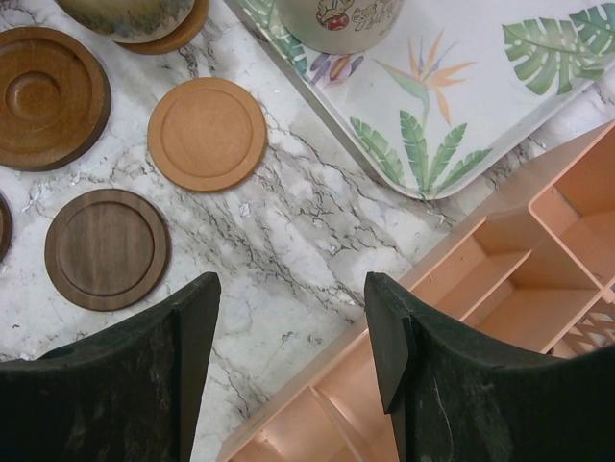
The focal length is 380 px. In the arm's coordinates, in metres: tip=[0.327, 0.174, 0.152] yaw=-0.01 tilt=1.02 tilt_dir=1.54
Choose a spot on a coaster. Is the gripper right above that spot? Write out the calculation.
Coaster: pixel (208, 127)
Going straight down, the gripper lands at: (288, 282)
Gap right in the image ≈ -0.061 m
Gap up in the image ≈ 0.117 m
Image right, in the arm's axes = (cos(yaw), sin(yaw)) = (cos(-0.01), sin(-0.01)) = (1.000, -0.010)
Image up, in the arm's axes = (-sin(yaw), cos(yaw)) = (0.010, 1.000)
Move = gap right × image right + gap up × image up = -0.061 × (1.000, -0.010) + 0.117 × (0.010, 1.000) = (-0.060, 0.118) m
Target = tip + move = (0.327, 0.174) + (-0.060, 0.118) = (0.267, 0.292) m
Distance to move = √((-0.060)² + 0.118²) = 0.132 m
Lined up (within 0.02 m)? 0.132 ≥ 0.02, so no
